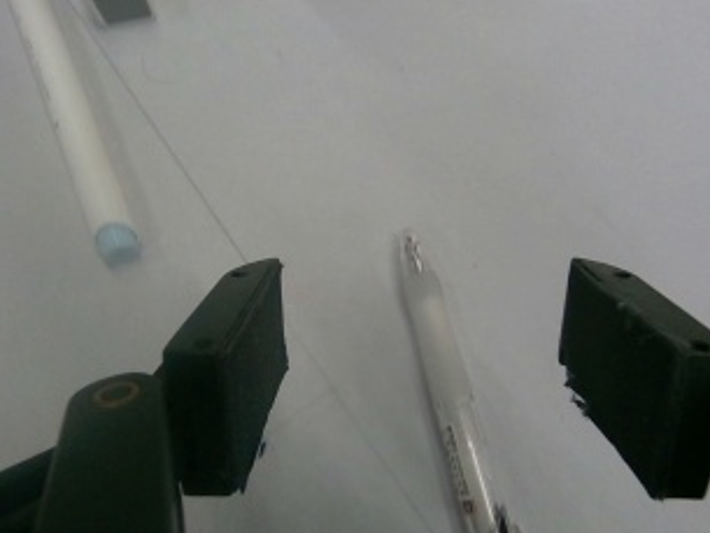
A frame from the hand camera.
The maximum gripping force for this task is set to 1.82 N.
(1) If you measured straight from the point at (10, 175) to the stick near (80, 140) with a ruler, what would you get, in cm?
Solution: 2.9 cm
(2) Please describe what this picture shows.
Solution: Two dark gripper jaws are positioned on either side of a clear and white pen on a pale surface, with a white stick-like object with a light blue end at the upper left.
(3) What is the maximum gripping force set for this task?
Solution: The maximum gripping force is set to 1.82 N.
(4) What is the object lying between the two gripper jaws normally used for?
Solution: Writing
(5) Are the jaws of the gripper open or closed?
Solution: Open
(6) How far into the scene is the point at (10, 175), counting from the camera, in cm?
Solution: 17.0 cm
